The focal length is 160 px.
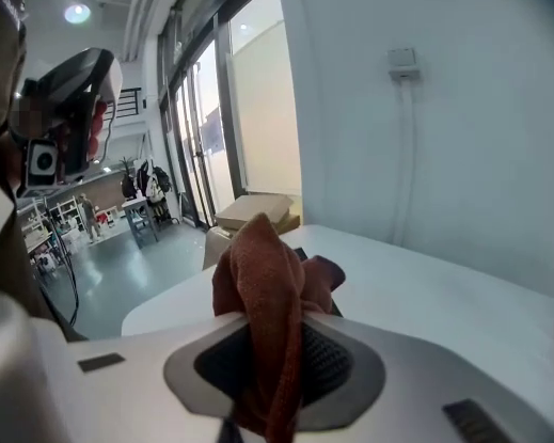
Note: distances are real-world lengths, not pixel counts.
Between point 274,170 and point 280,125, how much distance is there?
31.4cm

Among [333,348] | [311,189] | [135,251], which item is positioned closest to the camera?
[333,348]

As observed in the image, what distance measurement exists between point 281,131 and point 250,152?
1.188 feet

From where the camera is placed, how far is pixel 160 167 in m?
2.803

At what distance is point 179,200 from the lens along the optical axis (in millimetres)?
3134

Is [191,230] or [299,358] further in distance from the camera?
[191,230]

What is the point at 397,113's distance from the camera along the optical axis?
340 millimetres

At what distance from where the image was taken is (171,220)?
314.1cm

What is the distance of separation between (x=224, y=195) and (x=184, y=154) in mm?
1259

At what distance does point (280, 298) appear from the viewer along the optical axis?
3.34 inches

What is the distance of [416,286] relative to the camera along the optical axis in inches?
9.74

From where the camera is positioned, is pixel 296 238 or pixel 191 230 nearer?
pixel 296 238

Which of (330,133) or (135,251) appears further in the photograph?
(135,251)

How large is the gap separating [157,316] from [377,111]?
0.728m

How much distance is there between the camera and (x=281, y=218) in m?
0.559

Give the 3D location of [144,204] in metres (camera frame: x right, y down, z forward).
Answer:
(-2.238, -0.316, 2.259)

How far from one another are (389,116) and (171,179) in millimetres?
3687

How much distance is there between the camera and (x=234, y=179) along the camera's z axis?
4.710 feet

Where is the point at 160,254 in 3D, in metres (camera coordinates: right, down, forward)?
(-1.733, 0.478, 2.045)

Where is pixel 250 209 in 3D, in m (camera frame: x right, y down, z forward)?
(-0.102, -0.045, 0.608)

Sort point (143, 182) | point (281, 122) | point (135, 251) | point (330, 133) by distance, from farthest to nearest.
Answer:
1. point (143, 182)
2. point (135, 251)
3. point (281, 122)
4. point (330, 133)

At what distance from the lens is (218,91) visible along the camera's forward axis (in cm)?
115.8

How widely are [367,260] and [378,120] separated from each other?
15.57 inches
